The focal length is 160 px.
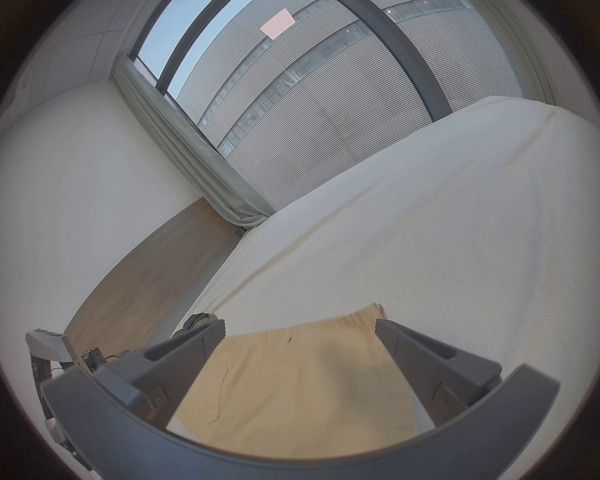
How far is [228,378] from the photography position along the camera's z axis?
0.198 meters

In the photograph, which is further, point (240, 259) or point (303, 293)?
point (240, 259)

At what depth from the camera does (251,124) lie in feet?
3.055

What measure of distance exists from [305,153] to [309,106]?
303 millimetres

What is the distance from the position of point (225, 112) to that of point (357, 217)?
3.921 ft

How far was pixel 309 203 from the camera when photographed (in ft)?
2.550

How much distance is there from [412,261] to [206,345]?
0.798 feet

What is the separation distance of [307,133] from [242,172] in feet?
1.825

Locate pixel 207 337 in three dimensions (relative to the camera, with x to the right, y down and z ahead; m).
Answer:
(-0.048, 0.050, 0.070)

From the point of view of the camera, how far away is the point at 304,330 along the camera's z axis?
22.0cm

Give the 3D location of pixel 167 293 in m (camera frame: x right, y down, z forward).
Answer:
(-0.754, 0.299, 0.745)

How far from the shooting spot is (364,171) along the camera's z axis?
62.7cm

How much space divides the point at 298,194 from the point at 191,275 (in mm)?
906

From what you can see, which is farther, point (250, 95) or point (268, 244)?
point (250, 95)

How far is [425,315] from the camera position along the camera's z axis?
136mm

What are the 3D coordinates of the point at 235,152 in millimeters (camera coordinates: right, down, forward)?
(-471, -656, 1063)

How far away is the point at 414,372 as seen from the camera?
5.0 cm

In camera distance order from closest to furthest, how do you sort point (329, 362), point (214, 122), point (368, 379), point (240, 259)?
point (368, 379) → point (329, 362) → point (240, 259) → point (214, 122)

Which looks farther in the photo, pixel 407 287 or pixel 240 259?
pixel 240 259

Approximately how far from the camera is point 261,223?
3.945 ft

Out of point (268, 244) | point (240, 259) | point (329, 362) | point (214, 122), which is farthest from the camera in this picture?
point (214, 122)

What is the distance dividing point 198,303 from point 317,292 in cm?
72.1

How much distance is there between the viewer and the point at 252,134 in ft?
3.177
